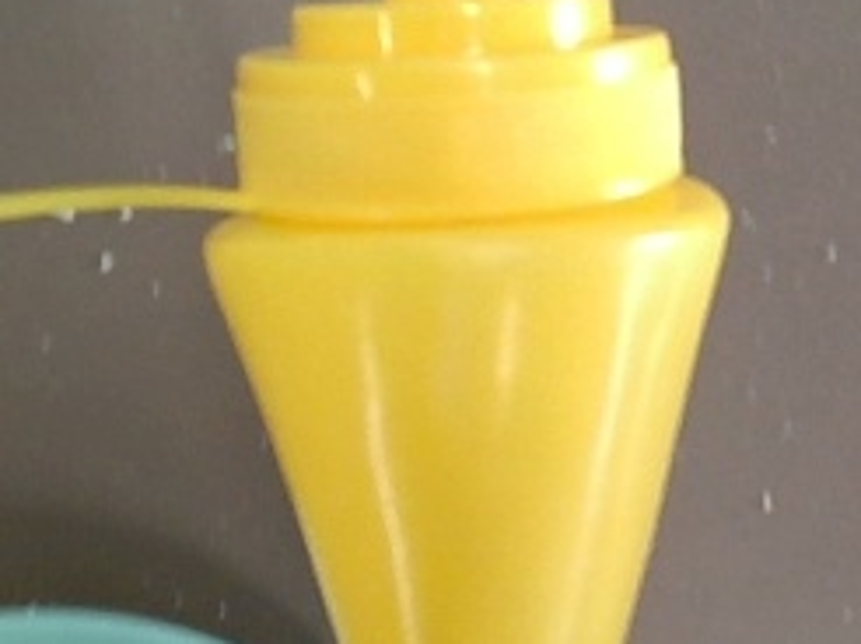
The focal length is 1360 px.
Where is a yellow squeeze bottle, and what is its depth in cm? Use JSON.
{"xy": [463, 278], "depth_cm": 10.1}
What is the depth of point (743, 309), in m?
0.346
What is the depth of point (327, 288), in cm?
10.3
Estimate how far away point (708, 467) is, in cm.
35.4
